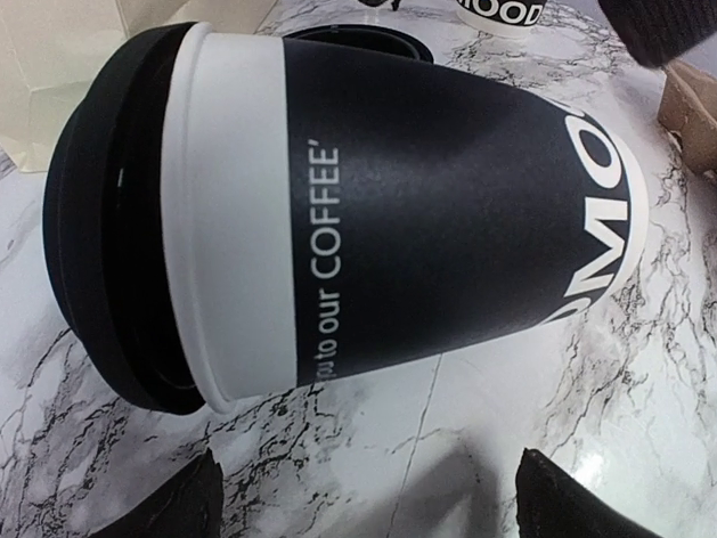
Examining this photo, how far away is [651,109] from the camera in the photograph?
21.2 cm

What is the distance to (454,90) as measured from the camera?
0.064 m

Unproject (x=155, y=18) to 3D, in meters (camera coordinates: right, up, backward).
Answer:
(-0.077, 0.095, -0.111)

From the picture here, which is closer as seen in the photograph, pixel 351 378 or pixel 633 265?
pixel 633 265

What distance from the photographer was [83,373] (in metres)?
0.108

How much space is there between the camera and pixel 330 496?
9.6 centimetres

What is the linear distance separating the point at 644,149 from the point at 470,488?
0.716ft

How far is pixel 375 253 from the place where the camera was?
5.6 centimetres

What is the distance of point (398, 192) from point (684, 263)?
0.178m

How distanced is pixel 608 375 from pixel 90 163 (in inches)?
6.17

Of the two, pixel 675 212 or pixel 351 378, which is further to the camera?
pixel 675 212

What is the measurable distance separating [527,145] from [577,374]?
3.55 inches

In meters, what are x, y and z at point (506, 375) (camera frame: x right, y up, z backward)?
(0.048, -0.035, -0.116)

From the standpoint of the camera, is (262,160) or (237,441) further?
(237,441)

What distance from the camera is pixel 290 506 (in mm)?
94

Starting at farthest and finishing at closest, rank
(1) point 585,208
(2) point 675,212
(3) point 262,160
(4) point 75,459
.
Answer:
1. (2) point 675,212
2. (4) point 75,459
3. (1) point 585,208
4. (3) point 262,160

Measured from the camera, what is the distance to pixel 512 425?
0.107 metres

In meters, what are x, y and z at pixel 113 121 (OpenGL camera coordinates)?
(-0.036, 0.022, -0.046)

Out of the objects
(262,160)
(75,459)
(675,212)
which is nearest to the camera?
(262,160)

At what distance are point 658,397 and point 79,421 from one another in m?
0.211

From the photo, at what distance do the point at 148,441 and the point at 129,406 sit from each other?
1.4 cm

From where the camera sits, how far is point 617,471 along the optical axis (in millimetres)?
98

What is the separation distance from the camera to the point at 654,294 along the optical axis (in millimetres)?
133
